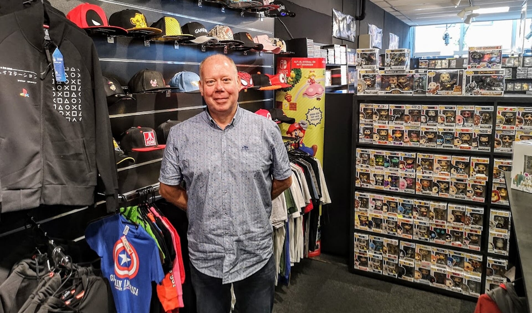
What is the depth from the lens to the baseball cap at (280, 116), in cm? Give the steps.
Edge pixels: (270, 109), (291, 124)
Actual size across the view ≈ 24.1 cm
Apparent size = √((291 − 270)² + (124 − 109)²) = 26 px
Focal length ≈ 410 px
Distance from the camera = focal length × actual size / apparent size = 410 × 24.1 / 26 = 380.0 cm
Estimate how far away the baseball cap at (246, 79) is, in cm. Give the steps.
Edge pixels: (241, 71), (246, 89)
Actual size across the view ≈ 15.5 cm
Apparent size = √((246 − 241)² + (89 − 71)²) = 19 px
Distance from the camera = focal length × actual size / apparent size = 410 × 15.5 / 19 = 334.5 cm
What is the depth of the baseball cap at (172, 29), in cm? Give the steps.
Edge pixels: (155, 37), (194, 38)
Actual size across the view ≈ 25.3 cm
Apparent size = √((194 − 155)² + (38 − 37)²) = 39 px
Distance from the camera = focal length × actual size / apparent size = 410 × 25.3 / 39 = 266.0 cm
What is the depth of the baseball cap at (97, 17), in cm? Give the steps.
Edge pixels: (81, 3), (124, 35)
Actual size across the view ≈ 27.7 cm
Apparent size = √((124 − 81)² + (35 − 3)²) = 54 px
Distance from the camera = focal length × actual size / apparent size = 410 × 27.7 / 54 = 210.3 cm
